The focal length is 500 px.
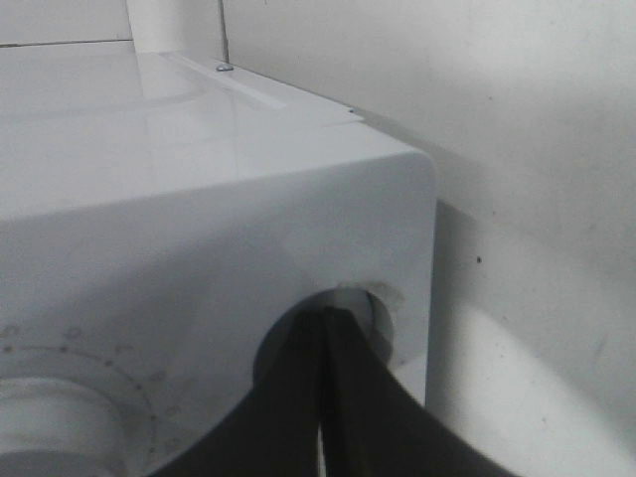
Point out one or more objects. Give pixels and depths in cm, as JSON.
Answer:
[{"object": "button", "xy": [382, 333], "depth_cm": 11.5}]

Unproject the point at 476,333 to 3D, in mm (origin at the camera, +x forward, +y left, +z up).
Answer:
(137, -44, -31)

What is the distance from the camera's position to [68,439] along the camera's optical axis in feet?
0.26

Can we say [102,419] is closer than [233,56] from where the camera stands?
Yes

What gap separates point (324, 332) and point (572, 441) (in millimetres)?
62

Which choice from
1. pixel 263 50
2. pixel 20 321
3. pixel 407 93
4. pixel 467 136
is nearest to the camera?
pixel 20 321

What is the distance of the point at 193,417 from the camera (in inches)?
3.91

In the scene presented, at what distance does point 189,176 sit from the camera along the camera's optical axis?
0.10 meters

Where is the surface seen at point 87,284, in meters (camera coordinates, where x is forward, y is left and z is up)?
(0.085, 0.039, -0.011)

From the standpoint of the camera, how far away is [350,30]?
0.577 ft

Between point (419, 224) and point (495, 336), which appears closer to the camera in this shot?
point (419, 224)

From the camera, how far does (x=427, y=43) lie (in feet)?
0.44

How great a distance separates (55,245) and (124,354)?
2.4cm

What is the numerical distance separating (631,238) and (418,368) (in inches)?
2.25

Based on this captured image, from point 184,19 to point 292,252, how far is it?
40.1cm

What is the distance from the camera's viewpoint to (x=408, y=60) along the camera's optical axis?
145 millimetres

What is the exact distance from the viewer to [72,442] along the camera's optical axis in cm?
7.9

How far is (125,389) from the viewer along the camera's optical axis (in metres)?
0.09
